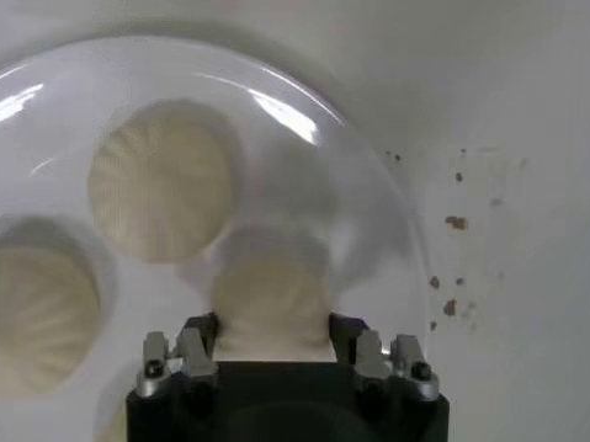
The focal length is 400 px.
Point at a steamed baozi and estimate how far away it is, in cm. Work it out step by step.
Location: (16, 313)
Endpoints: (14, 248), (14, 397)
Size in the image = 397 - 248 = 149 px
Physical size ≈ 7.9 cm
Distance from the camera = focal length · physical size / size in the image = 400 · 7.9 / 149 = 21.2 cm
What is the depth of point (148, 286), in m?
0.24
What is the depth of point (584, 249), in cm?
27.3
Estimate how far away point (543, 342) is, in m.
0.27
